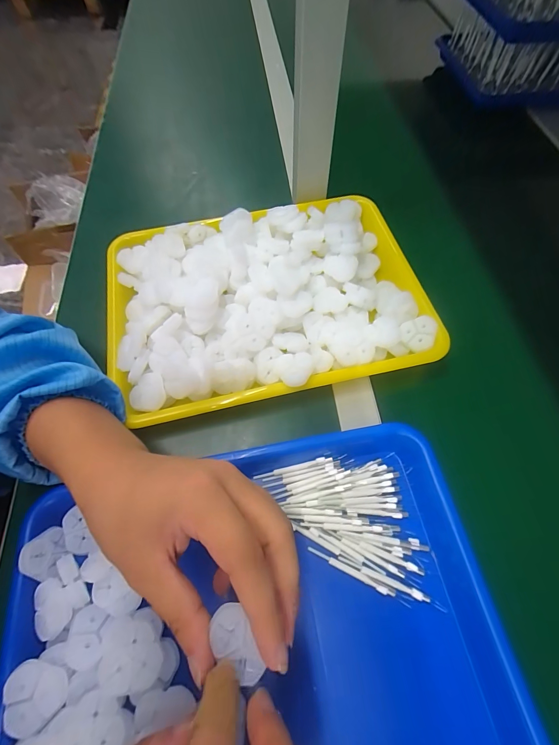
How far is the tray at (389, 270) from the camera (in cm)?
34.2
